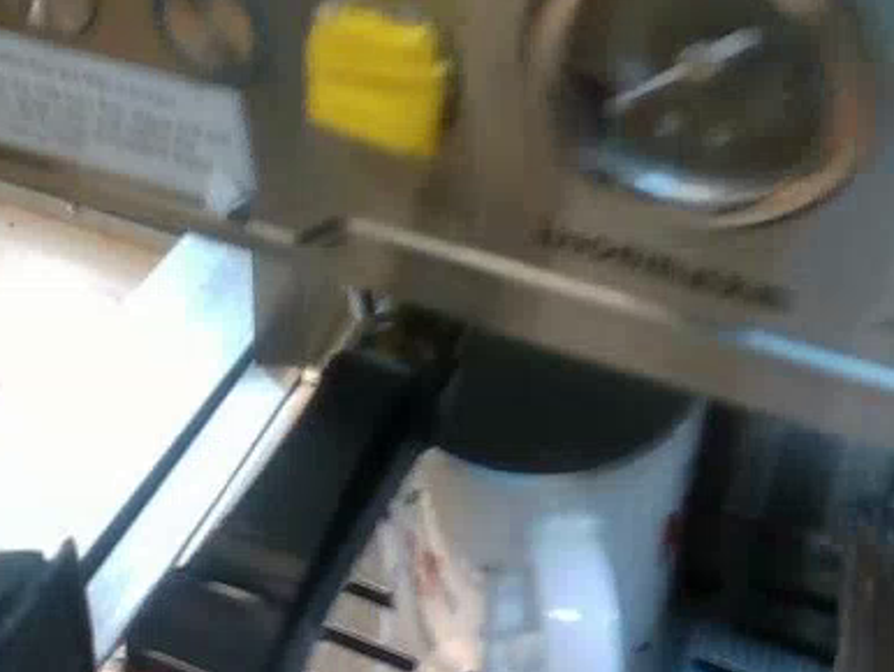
Q: need width of the yellow tag
A: around 2.3 cm
Q: Need depth of the table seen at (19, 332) from the camera.
A: around 55.1 cm
Q: Which object lies further away from the lens, the mug or the yellow tag?
A: the mug
Q: Give me the range from the camera to the pressure gauge.
A: around 18.7 cm
Q: In the actual world, the pressure gauge seen at (702, 77) is how far from the table?
A: around 41.6 cm
